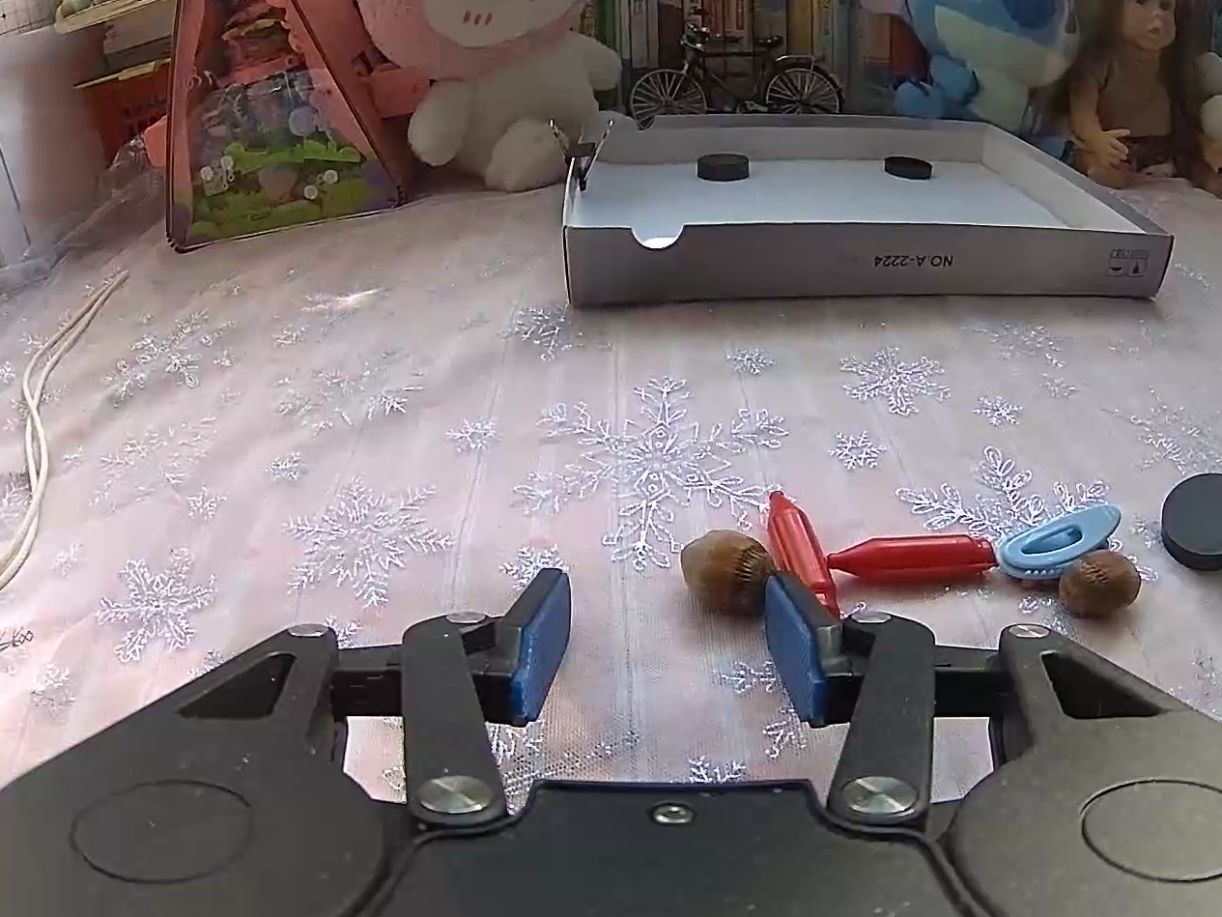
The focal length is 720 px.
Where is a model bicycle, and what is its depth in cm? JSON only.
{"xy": [791, 83], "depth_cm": 54.7}
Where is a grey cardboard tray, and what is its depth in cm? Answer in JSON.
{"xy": [1006, 201], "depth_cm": 41.9}
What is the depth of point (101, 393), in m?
0.261
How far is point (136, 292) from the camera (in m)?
0.356
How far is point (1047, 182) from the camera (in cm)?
40.6
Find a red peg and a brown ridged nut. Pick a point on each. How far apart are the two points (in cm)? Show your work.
Red peg: at (915, 558), depth ~ 17.5 cm
Brown ridged nut: at (726, 567), depth ~ 17.0 cm
Offset in the image plane ~ 4.9 cm
Depth offset = 17.5 - 17.0 = 0.5 cm
Straight-line distance = sqrt(offset in the image plane**2 + depth offset**2) = sqrt(4.9**2 + 0.5**2) = 4.9 cm
